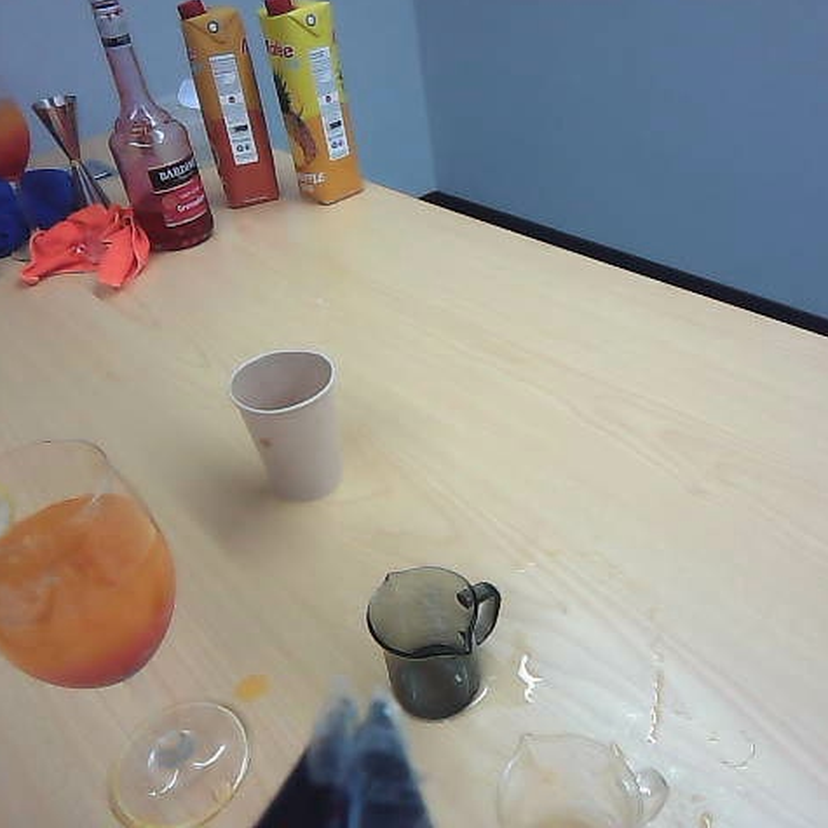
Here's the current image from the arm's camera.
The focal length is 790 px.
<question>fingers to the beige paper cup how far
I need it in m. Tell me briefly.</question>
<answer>Something like 0.442 m.</answer>
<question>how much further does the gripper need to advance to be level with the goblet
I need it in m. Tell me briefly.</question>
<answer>Estimated 0.161 m.</answer>
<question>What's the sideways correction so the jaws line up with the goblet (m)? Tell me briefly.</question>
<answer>About 0.138 m to the left.</answer>
